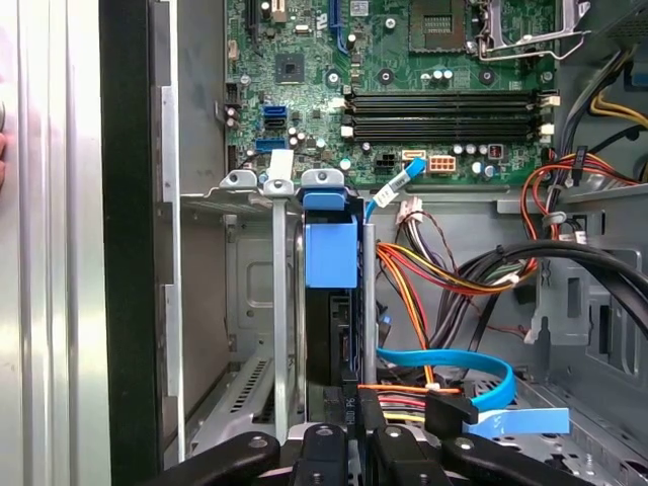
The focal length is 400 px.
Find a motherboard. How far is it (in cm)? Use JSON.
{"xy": [366, 86], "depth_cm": 29.7}
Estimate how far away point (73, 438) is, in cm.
33.6
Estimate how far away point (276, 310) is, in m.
0.169
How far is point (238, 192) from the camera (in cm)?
17.9
